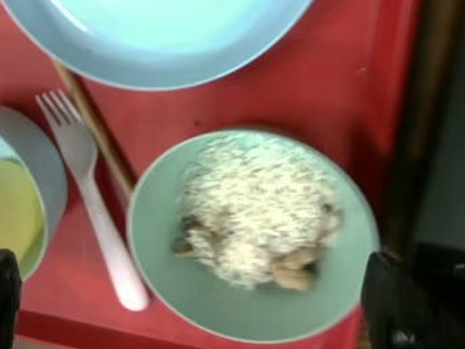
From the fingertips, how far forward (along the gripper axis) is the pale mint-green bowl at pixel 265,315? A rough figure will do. approximately 10 centimeters
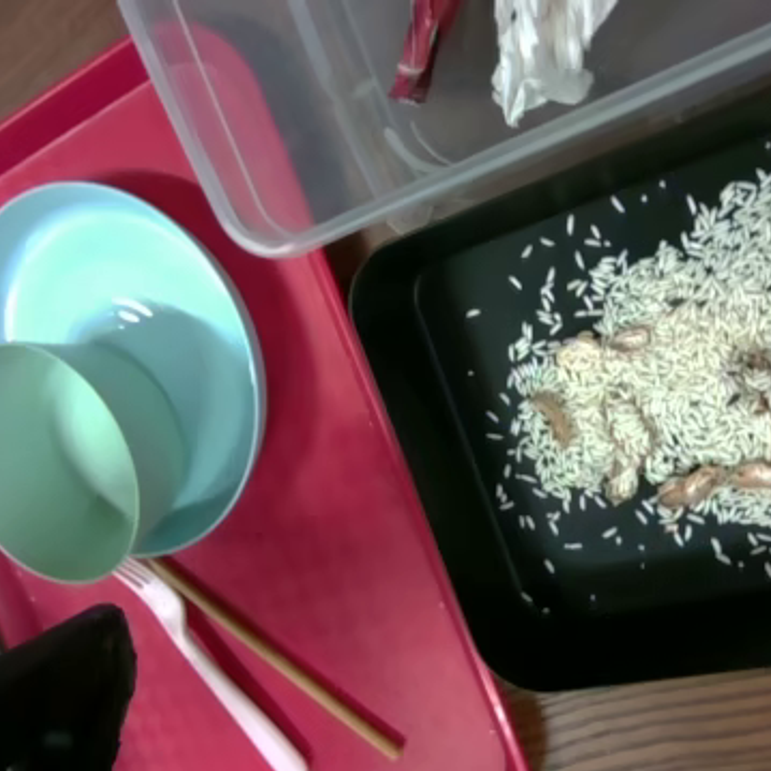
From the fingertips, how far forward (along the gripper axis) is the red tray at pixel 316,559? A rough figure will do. approximately 20 centimeters
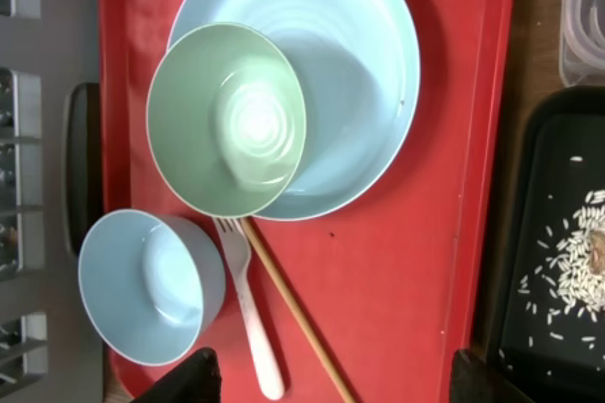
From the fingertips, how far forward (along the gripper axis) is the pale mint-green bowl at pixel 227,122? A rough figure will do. approximately 25 centimeters
